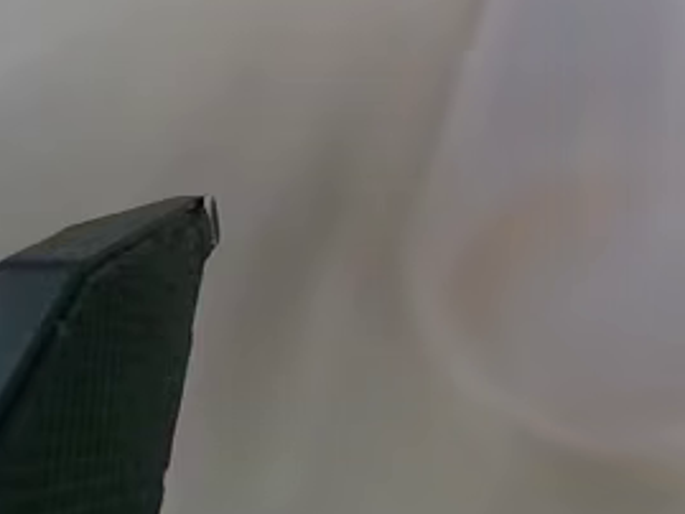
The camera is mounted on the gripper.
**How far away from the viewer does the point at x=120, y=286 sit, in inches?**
3.2 in

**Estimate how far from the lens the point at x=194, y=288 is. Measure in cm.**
10.3 cm

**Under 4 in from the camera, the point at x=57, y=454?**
Yes

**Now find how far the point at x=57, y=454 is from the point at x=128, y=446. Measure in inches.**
0.5 in

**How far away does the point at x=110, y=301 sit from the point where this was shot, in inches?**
3.1 in

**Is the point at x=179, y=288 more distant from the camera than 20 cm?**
No

